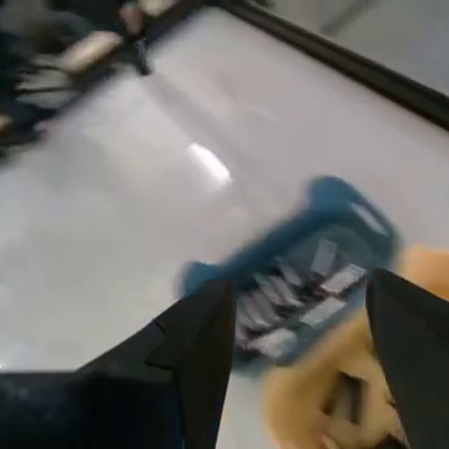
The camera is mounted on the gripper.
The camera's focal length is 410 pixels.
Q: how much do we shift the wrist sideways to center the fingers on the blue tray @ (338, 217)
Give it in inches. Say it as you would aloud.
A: right by two inches
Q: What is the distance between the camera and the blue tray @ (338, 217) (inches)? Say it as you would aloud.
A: thirteen inches
